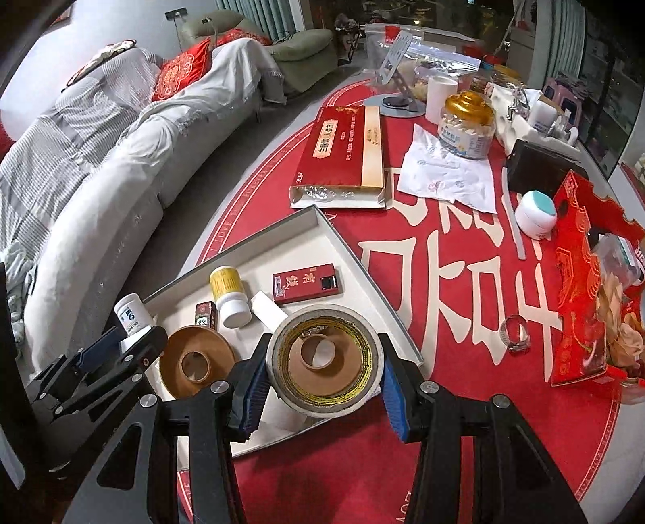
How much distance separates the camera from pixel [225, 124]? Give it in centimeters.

Depth: 97.5 centimeters.

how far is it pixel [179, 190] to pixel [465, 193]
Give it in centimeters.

Close to 104.0 centimeters.

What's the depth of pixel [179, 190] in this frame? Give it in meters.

I'd estimate 0.888 meters.

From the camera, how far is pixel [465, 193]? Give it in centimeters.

It's about 30.3 centimeters away.

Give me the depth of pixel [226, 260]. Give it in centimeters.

Pixel [226, 260] sits about 27.7 centimeters away.

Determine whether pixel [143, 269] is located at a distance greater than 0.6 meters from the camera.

Yes

